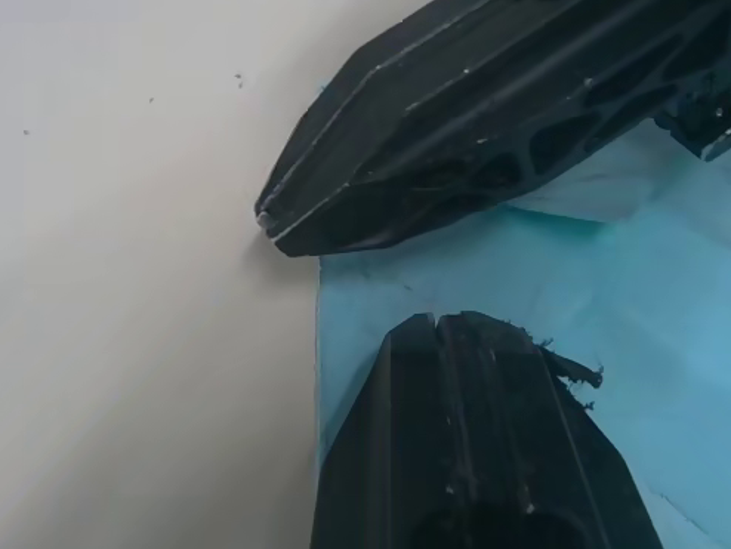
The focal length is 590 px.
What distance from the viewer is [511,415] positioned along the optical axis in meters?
0.06

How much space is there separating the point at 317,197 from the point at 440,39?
0.03 metres

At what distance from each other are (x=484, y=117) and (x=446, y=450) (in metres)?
0.04

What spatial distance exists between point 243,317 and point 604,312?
61mm

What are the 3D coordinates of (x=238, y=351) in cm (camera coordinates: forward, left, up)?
(9.5, 2.0, -1.2)

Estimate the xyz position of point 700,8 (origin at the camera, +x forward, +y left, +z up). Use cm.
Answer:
(7.0, -4.2, 3.3)

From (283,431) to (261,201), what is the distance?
3.5 centimetres

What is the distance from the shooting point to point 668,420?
0.09m

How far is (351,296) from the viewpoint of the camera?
9.8 cm

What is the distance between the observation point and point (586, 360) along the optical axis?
94mm

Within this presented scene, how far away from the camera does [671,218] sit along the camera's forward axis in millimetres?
106

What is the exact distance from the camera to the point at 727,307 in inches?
3.85

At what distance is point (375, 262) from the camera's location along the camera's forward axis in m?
0.10

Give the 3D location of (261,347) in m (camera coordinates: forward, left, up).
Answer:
(0.096, 0.017, -0.012)

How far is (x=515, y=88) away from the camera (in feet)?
0.24

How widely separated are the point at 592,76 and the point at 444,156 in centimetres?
2.1

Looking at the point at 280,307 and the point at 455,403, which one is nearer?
the point at 455,403

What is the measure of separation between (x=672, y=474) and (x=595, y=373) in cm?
1.9

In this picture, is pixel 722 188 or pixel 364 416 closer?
pixel 364 416

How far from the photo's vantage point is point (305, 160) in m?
0.08

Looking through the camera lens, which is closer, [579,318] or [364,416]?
[364,416]
